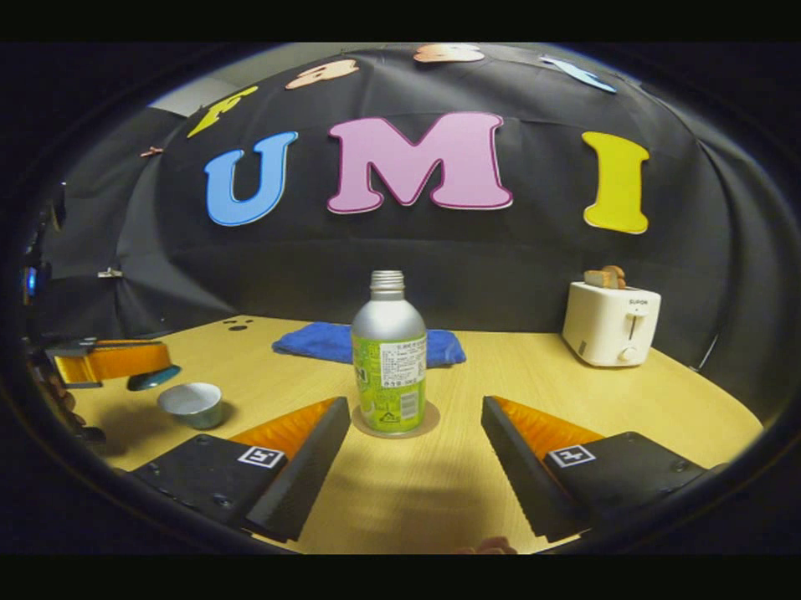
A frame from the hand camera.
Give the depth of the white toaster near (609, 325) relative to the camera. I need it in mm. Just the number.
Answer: 329
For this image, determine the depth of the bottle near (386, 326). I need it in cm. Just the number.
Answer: 20.7
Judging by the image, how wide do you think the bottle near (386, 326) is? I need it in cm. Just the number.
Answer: 5.9
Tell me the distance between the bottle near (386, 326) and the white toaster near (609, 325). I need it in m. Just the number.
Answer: 0.338
